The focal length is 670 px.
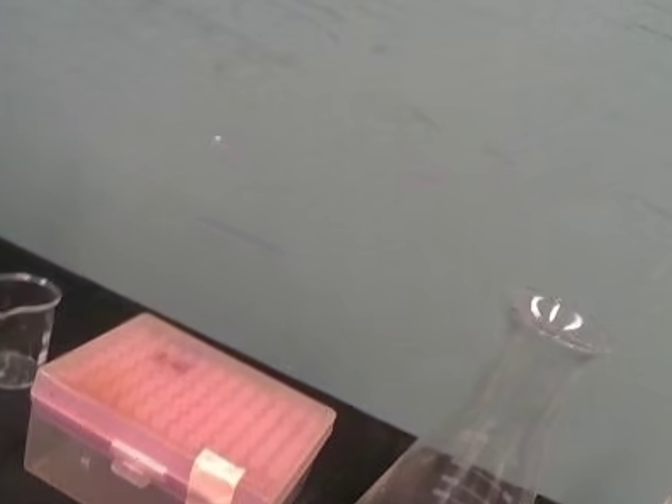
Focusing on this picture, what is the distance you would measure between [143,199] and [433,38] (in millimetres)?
349

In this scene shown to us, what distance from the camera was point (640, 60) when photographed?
1.865 feet

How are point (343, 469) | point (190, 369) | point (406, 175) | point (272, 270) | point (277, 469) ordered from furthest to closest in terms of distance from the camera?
point (272, 270), point (406, 175), point (343, 469), point (190, 369), point (277, 469)

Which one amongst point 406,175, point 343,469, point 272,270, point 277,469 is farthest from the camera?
point 272,270

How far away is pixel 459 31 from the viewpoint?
0.603 meters

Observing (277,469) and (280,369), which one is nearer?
(277,469)

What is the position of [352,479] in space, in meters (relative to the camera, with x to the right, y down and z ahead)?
(0.009, 0.126, 0.363)

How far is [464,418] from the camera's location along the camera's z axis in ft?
0.885

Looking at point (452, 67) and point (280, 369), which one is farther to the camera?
point (280, 369)

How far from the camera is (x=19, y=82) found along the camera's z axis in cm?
74.4

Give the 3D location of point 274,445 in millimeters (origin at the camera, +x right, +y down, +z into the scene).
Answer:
(-27, 85, 285)

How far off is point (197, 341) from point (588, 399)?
0.455 meters

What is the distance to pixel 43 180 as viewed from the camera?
0.768 m

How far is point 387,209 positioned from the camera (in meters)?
0.660

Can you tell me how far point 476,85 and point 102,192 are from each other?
0.419 m

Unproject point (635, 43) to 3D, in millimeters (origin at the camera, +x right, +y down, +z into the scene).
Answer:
(243, -168, 567)

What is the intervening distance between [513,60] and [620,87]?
90 millimetres

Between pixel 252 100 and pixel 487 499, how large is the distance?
50.0cm

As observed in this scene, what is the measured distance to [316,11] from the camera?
63.4 cm

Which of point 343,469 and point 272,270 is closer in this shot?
point 343,469

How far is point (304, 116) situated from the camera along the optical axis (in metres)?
0.662

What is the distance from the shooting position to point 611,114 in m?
0.584

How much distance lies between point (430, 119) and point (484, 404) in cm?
40.7
